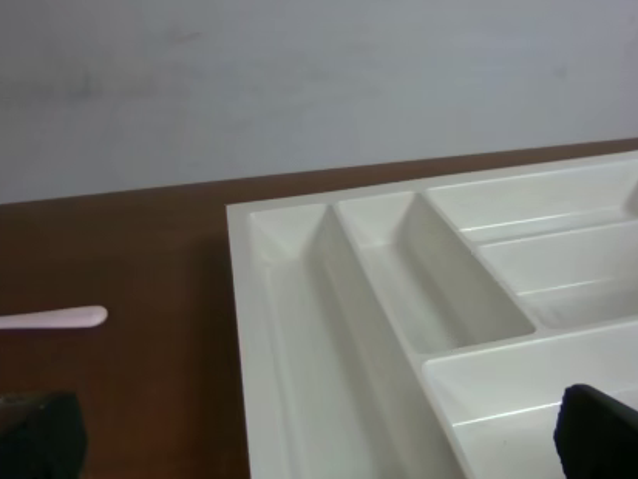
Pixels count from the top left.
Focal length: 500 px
Work out how far the spot at pixel x=73, y=300 is from the camera's viewpoint. Tell me briefly.
=> Looks like 41.9 cm.
Camera distance of the spot at pixel x=623, y=305? Tell me briefly.
=> 37.5 cm or so.
What's the z-distance of the spot at pixel x=119, y=68 from the camera? Tell me briefly.
=> Somewhere near 53.7 cm.
What's the range from the camera to the spot at pixel x=634, y=51? Tell me briefly.
=> It's about 61.7 cm away.
Give me the depth of the spot at pixel x=451, y=322. Tell me briefly.
=> Roughly 36.6 cm.
From this vantage point, how far off is the spot at pixel x=448, y=95? Tell me briefly.
=> 60.7 cm.
I want to know how far the spot at pixel x=51, y=308 is from the camera. Tell me briefly.
=> I'd estimate 41.2 cm.
